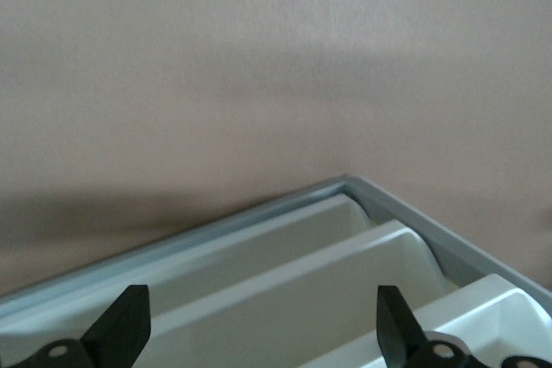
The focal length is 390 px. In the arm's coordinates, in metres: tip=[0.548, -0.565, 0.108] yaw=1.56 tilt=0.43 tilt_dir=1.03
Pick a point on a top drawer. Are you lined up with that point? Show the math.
Top drawer: pixel (295, 267)
Going straight down, the gripper lands at: (211, 208)
Error right in the image: about 0.027 m
Error up in the image: about -0.005 m
Image right, in the arm's axes = (cos(yaw), sin(yaw)) = (cos(1.56), sin(1.56)) = (0.011, 1.000)
Image up, in the arm's axes = (-sin(yaw), cos(yaw)) = (-1.000, 0.011)
Move = error right * image right + error up * image up = 0.027 * (0.011, 1.000) + (-0.005) * (-1.000, 0.011) = (0.005, 0.027) m
Target = tip + move = (0.548, -0.565) + (0.005, 0.027) = (0.553, -0.538) m
Distance to move = sqrt(0.005^2 + 0.027^2) = 0.027 m
Lined up (within 0.02 m)? 0.027 >= 0.02, so no
